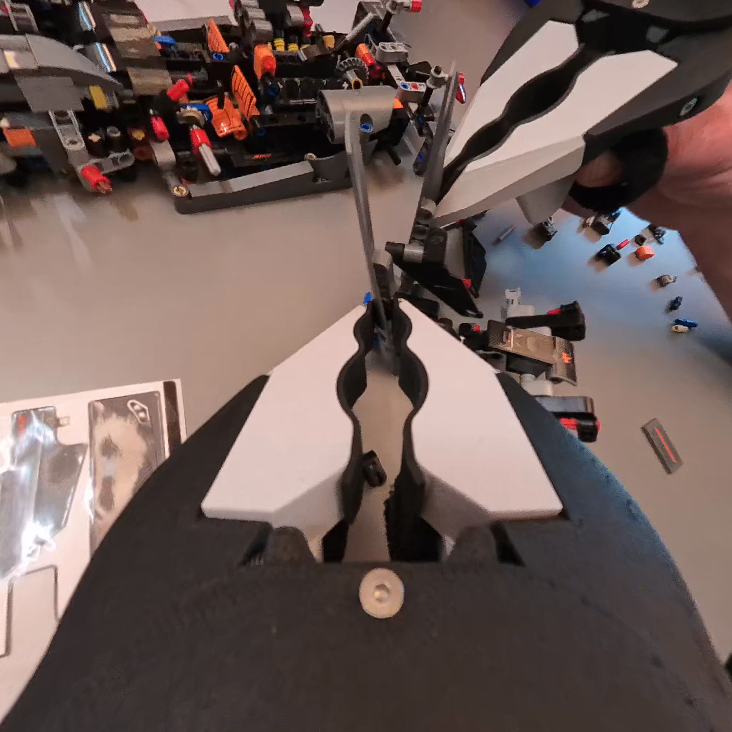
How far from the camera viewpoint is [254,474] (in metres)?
0.072

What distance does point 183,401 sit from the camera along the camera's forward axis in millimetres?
156

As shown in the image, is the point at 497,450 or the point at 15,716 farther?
the point at 497,450

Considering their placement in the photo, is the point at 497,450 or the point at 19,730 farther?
the point at 497,450

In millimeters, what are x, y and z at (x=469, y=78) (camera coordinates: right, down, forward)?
(94, -261, 303)

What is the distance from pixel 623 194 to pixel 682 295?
0.739 ft

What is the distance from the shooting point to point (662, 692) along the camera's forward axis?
0.138 feet

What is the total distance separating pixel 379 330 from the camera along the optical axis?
15.4 centimetres

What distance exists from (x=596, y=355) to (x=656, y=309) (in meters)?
0.097

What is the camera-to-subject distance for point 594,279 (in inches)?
10.60

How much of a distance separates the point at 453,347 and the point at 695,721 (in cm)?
7.8

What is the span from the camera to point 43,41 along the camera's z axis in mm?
126

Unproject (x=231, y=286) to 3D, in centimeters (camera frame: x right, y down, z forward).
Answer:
(-6.5, -4.0, 17.8)

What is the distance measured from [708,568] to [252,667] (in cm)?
29.2

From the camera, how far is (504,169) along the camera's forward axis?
0.446ft

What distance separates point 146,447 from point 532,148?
0.189 meters

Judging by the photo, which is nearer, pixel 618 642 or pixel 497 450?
pixel 618 642

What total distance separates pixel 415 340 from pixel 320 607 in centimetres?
7.2

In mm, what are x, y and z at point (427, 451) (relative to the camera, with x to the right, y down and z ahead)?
(13, 17, 75)

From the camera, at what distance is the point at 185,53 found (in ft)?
0.553

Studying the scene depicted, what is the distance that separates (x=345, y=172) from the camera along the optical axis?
209 mm
